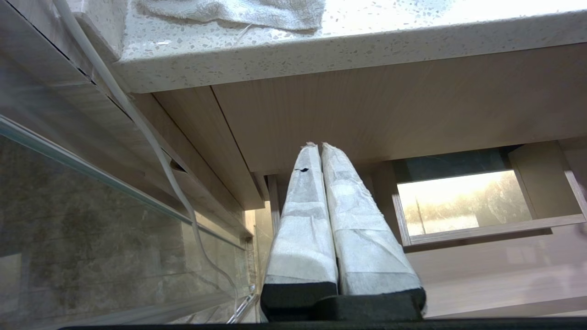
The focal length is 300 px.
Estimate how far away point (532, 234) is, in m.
0.724
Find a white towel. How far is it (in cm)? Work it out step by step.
Location: (284, 14)
Edge pixels: (160, 15), (322, 15)
Apparent span = 322 − 160 = 162 px
Physical span ≈ 12.1 cm
Depth = focal length × physical span ÷ apparent span = 300 × 12.1 ÷ 162 = 22.4 cm
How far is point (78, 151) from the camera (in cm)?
23.1
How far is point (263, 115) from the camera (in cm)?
35.3
